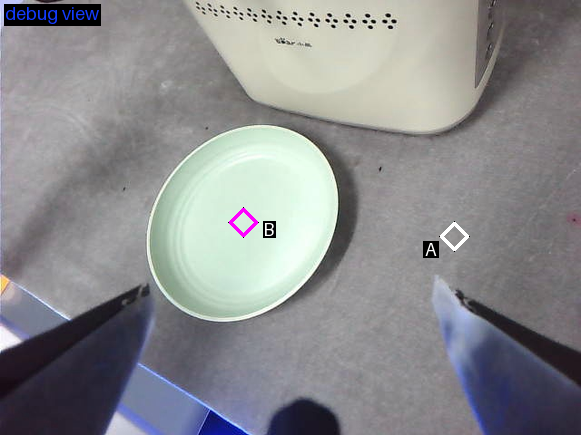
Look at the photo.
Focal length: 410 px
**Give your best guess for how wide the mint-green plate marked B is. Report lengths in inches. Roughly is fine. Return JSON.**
{"result_in": 8}

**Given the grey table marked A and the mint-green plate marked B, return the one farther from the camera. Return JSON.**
{"result": "mint-green plate"}

